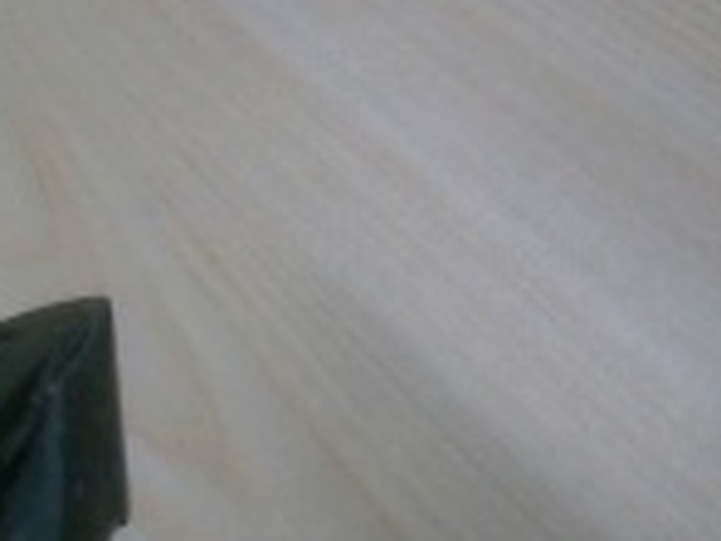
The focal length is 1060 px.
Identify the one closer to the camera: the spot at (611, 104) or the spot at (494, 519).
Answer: The spot at (494, 519).
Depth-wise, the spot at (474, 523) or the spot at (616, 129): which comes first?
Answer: The spot at (474, 523).
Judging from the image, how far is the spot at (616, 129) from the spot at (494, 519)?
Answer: 5.7 centimetres.
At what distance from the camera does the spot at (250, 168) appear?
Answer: 16.0 centimetres.
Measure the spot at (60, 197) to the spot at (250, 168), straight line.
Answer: 3.1 centimetres.
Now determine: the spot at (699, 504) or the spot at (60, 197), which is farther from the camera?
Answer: The spot at (60, 197).
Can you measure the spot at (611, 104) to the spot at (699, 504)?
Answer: 5.8 centimetres.
